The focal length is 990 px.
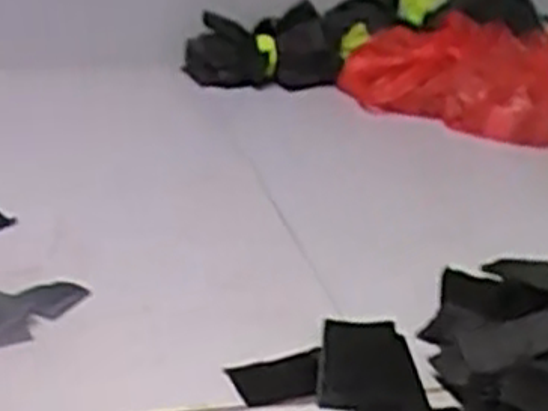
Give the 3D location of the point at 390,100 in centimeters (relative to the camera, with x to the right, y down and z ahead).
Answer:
(15.7, -14.1, 135.7)

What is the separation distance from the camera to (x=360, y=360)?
744 mm

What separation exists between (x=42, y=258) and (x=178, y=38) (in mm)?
646

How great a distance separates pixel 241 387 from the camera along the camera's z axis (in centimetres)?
71.4

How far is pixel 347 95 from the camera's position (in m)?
1.400

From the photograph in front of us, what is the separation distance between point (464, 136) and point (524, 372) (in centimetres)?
60.5

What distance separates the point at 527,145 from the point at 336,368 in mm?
610

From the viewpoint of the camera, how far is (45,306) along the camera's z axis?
83.3cm

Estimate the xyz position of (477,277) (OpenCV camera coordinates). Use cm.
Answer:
(18.2, 6.5, 89.4)

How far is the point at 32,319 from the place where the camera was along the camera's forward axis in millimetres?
801

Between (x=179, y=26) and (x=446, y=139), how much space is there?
42.1cm

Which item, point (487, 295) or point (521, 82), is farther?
point (521, 82)

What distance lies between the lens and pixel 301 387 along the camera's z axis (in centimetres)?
71.2

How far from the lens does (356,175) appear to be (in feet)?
4.171

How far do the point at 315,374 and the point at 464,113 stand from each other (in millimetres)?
652

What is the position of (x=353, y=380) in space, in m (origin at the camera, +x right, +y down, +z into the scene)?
(0.057, 0.126, 0.715)

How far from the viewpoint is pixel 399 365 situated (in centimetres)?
74.0

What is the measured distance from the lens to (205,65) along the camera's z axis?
1.500 m

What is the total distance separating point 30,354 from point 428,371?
0.300m
